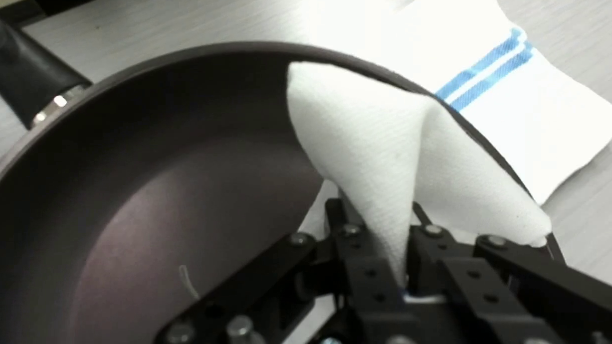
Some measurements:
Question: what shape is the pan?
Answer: the pan is round.

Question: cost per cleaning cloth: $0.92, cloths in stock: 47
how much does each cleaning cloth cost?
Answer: $0.92 per cloth

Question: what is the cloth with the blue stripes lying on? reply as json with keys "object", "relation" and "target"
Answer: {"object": "striped cloth", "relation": "on", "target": "grey surface"}

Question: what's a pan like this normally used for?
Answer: cooking or frying food

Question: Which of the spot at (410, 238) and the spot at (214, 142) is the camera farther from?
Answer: the spot at (214, 142)

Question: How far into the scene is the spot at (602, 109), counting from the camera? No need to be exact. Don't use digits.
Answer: two hundred sixty-three millimetres

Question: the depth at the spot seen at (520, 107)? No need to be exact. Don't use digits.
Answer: two hundred sixty-two millimetres

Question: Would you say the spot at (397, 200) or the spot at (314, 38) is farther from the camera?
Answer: the spot at (314, 38)

